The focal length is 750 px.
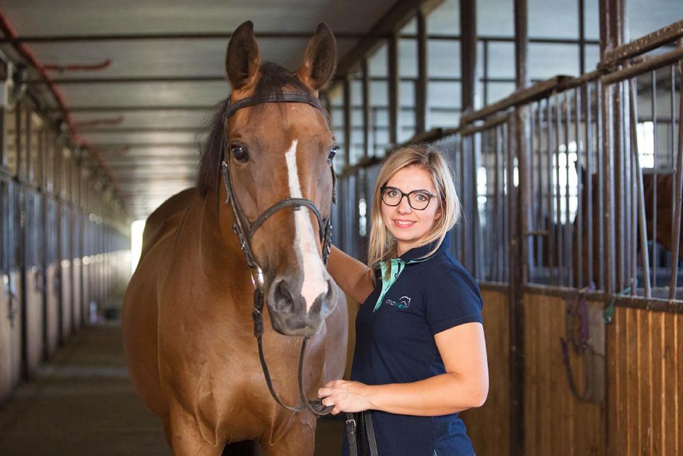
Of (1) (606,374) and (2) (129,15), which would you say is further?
(2) (129,15)

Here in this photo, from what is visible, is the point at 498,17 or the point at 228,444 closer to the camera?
the point at 228,444

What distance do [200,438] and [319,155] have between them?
932 mm

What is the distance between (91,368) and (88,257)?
20.8 ft

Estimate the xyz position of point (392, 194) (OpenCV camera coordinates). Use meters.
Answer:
(0.11, -0.07, 1.68)

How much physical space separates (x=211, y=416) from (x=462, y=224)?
2.70 metres

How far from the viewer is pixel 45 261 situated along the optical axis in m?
8.31

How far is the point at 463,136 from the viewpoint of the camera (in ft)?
14.1

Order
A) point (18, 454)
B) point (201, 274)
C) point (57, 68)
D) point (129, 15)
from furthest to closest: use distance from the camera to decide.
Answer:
1. point (57, 68)
2. point (129, 15)
3. point (18, 454)
4. point (201, 274)

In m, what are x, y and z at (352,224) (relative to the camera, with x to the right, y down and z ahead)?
(0.11, -0.03, 7.12)

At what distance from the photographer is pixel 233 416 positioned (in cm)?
207

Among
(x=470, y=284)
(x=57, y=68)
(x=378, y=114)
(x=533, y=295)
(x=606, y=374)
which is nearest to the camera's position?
(x=470, y=284)

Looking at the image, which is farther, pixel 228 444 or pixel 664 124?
pixel 664 124

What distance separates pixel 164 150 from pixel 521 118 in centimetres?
1148

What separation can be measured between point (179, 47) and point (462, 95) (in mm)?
3550

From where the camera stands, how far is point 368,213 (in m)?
6.04

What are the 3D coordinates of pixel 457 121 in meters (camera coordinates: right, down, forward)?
(1.86, -1.71, 11.99)

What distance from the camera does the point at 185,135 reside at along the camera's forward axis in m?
12.5

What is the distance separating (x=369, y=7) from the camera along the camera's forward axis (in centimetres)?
602

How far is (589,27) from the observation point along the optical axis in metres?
6.96

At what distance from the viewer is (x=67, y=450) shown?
4.52 meters

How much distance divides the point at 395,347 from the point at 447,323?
168 millimetres

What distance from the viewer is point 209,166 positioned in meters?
2.04
